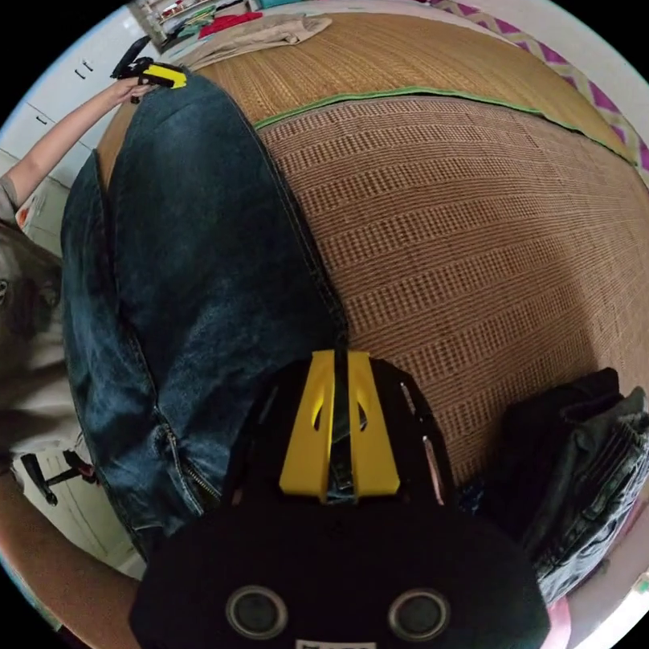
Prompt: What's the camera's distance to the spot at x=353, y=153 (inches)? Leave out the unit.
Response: 10.5

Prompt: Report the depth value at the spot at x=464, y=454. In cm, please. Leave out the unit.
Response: 21.0

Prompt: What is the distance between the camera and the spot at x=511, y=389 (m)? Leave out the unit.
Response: 0.214

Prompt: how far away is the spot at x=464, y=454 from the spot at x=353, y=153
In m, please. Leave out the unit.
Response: 0.413

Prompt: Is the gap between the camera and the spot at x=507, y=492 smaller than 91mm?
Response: no

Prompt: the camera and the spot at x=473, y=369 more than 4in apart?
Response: yes

